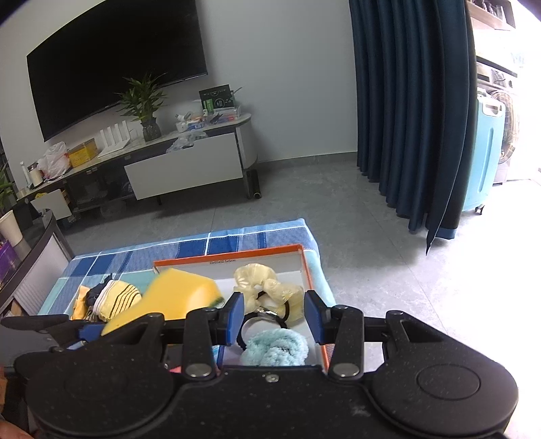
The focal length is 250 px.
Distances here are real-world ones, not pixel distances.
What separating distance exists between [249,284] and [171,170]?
1044mm

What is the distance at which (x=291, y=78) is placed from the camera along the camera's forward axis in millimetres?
1332

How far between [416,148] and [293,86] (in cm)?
88.5

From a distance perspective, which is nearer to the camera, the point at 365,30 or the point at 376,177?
the point at 365,30

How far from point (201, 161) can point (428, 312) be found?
1.151 metres

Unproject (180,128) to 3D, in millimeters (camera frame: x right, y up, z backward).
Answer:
(-491, 586, -1202)

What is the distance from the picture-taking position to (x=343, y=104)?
56.71 inches

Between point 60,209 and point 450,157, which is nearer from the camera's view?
point 450,157

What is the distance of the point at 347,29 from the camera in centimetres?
112.3

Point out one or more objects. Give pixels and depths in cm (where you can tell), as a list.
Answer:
- cream scrunchie [267,287]: 30.7 cm
- light blue fluffy scrunchie [276,350]: 21.1 cm
- sponge [176,297]: 19.6 cm
- TV stand [183,162]: 114.6 cm
- black hair tie [264,319]
- box [306,270]: 31.4 cm

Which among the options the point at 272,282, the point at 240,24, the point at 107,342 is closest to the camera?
the point at 107,342

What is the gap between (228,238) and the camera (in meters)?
0.478

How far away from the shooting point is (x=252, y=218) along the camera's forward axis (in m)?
1.269

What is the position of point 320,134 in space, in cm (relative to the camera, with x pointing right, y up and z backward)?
(31.9, 69.2, -157.6)

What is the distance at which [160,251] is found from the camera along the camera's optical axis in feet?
1.566

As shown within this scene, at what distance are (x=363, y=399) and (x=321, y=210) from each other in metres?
1.240

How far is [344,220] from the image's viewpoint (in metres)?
1.158

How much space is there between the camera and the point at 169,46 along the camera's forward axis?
1.067 meters
